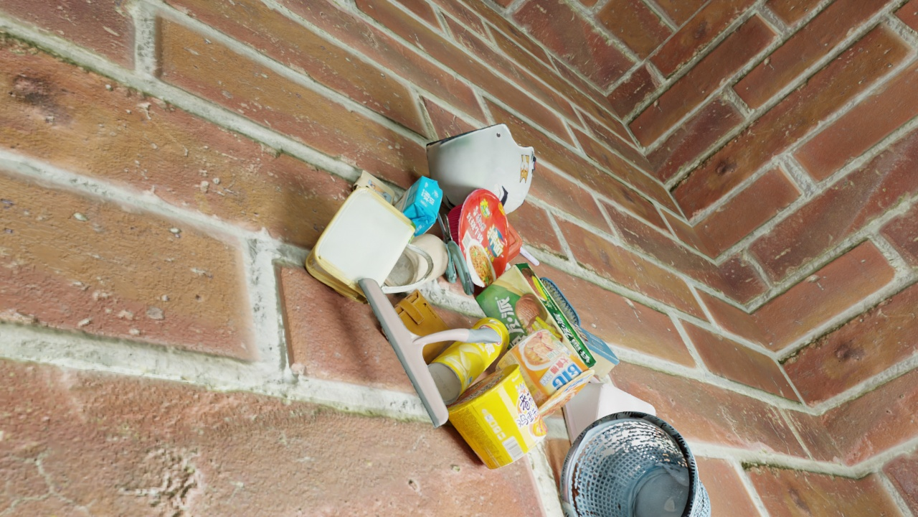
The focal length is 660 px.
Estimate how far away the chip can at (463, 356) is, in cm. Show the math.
Edge pixels: (436, 387), (503, 323)
True span parallel to the image plane ≈ 15.1 cm
Span in the image = √((503 − 436)² + (387 − 323)²) = 93 px
Depth = focal length × true span ÷ span in the image = 660 × 15.1 ÷ 93 = 107.2 cm
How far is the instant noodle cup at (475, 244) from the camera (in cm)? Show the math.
Edge pixels: (467, 195), (503, 272)
True span parallel to the image plane ≈ 16.9 cm
Span in the image = √((503 − 467)² + (272 − 195)²) = 85 px
Depth = focal length × true span ÷ span in the image = 660 × 16.9 ÷ 85 = 131.2 cm
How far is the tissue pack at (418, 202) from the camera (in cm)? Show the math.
Edge pixels: (437, 181), (404, 214)
True span parallel to the image plane ≈ 8.9 cm
Span in the image = √((437 − 404)² + (214 − 181)²) = 47 px
Depth = focal length × true span ÷ span in the image = 660 × 8.9 ÷ 47 = 125.0 cm
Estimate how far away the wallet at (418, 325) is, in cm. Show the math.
Edge pixels: (407, 295), (441, 352)
True span parallel to the image plane ≈ 10.8 cm
Span in the image = √((441 − 407)² + (352 − 295)²) = 66 px
Depth = focal length × true span ÷ span in the image = 660 × 10.8 ÷ 66 = 108.0 cm
